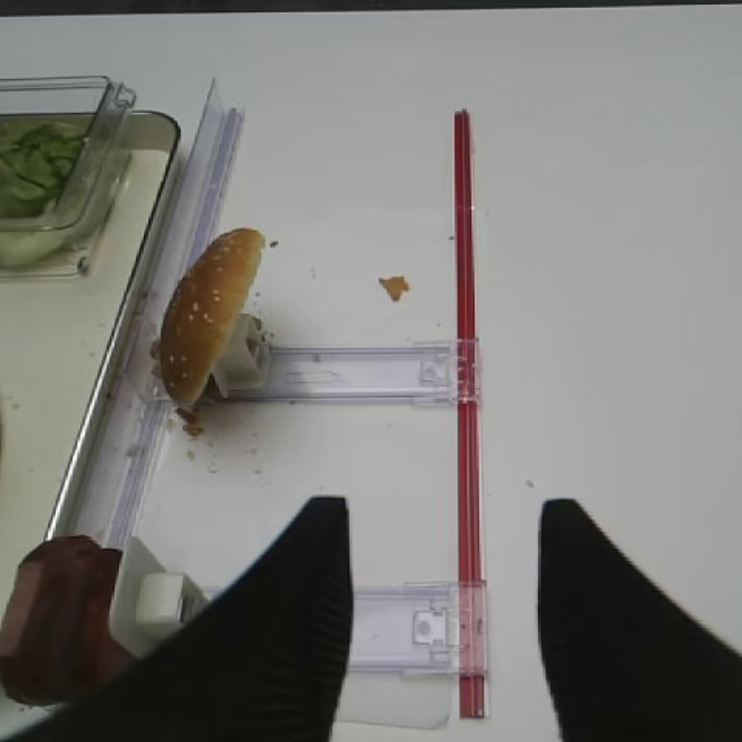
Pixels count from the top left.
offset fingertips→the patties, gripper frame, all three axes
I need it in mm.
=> 141 millimetres to the left; 120 millimetres down; 123 millimetres forward
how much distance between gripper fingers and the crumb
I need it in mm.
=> Around 337 millimetres
